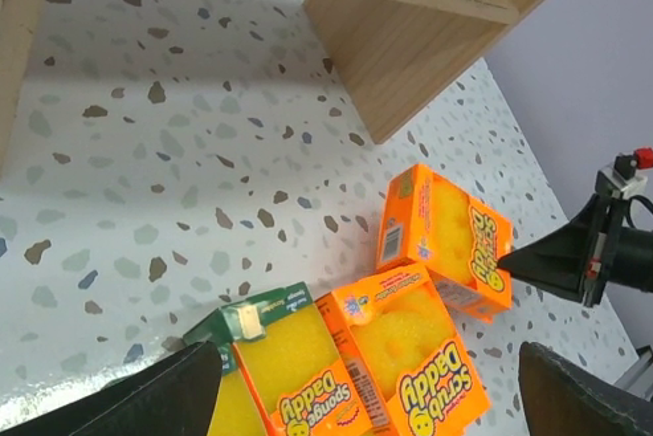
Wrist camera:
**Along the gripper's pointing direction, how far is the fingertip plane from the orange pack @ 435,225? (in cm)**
25.6

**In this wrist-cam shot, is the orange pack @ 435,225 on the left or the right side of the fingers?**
right

